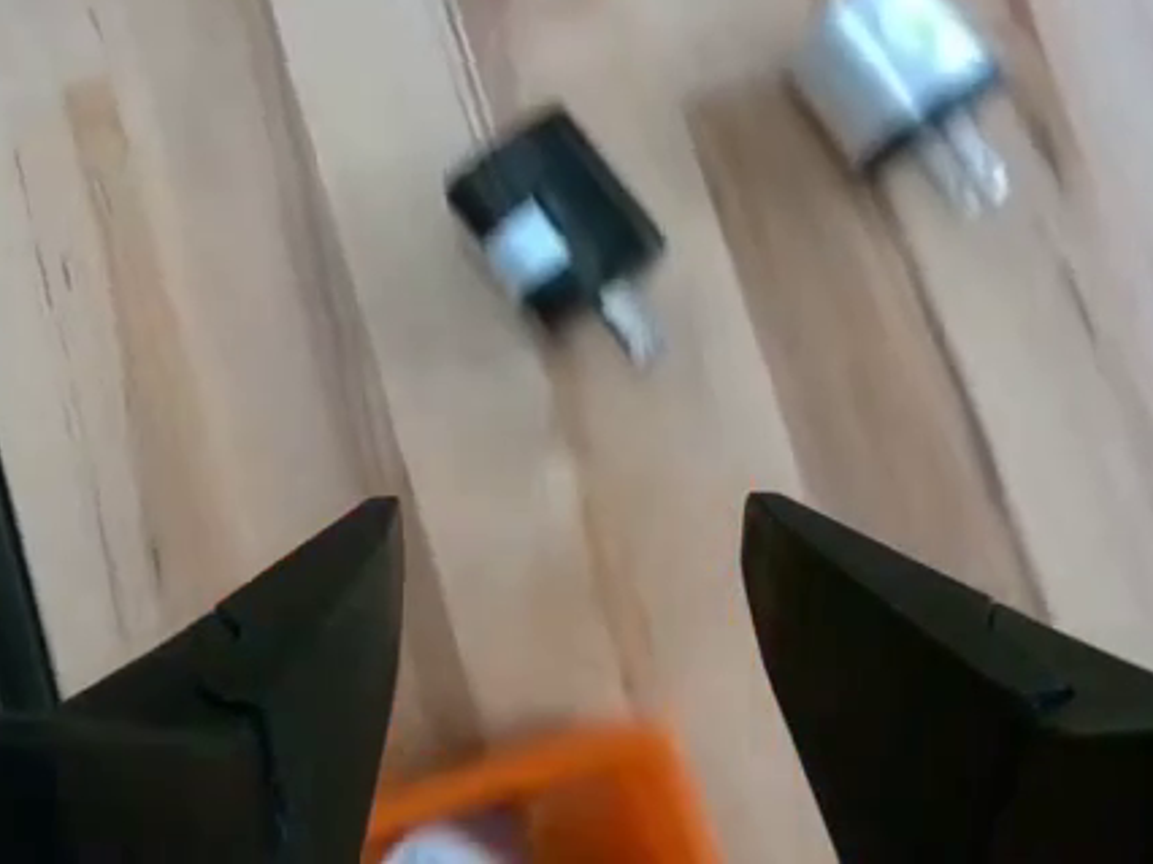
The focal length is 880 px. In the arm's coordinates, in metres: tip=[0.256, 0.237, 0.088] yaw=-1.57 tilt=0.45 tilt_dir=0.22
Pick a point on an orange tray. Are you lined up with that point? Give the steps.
Orange tray: at (594, 759)
Where the gripper would land: (601, 491)
Error right in the image ~ -0.001 m
Error up in the image ~ -0.043 m
Image right, in the arm's axes = (cos(yaw), sin(yaw)) = (cos(-1.57), sin(-1.57)) = (0.001, -1.000)
Image up, in the arm's axes = (-sin(yaw), cos(yaw)) = (1.000, 0.001)
Move = error right * image right + error up * image up = -0.001 * (0.001, -1.000) + (-0.043) * (1.000, 0.001) = (-0.043, 0.001) m
New position = tip + move = (0.256, 0.237) + (-0.043, 0.001) = (0.213, 0.238) m
Distance to move = sqrt((-0.043)**2 + 0.001**2) = 0.043 m
Lined up (within 0.02 m)? 0.043 >= 0.02, so no
